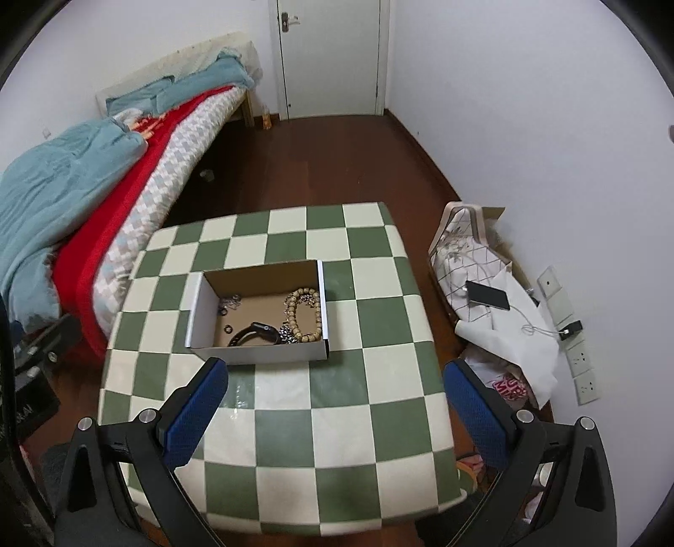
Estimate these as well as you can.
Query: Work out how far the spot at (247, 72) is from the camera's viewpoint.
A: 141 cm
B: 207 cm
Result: A
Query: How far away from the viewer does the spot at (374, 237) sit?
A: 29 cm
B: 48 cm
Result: B
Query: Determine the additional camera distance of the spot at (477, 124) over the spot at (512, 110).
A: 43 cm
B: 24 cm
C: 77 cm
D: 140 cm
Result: B
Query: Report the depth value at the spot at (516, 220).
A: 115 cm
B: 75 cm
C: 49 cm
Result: B
